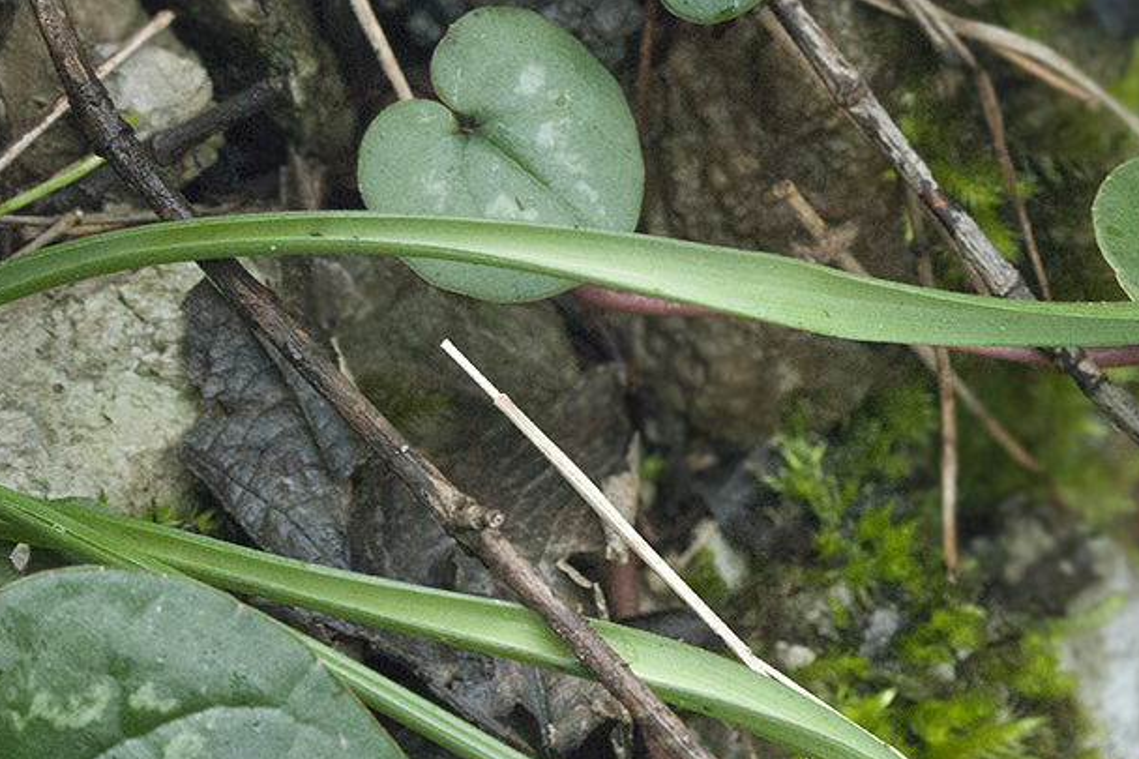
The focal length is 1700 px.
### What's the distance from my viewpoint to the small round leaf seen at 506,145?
112 mm.

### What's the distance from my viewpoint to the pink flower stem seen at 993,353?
131 mm.

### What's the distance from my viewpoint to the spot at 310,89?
126 mm.

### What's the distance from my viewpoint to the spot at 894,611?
137 mm.

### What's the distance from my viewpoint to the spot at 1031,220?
143 mm.

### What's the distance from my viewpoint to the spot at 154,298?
122 mm.

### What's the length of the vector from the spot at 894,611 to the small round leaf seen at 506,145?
49 mm.

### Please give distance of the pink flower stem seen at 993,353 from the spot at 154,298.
62 mm.

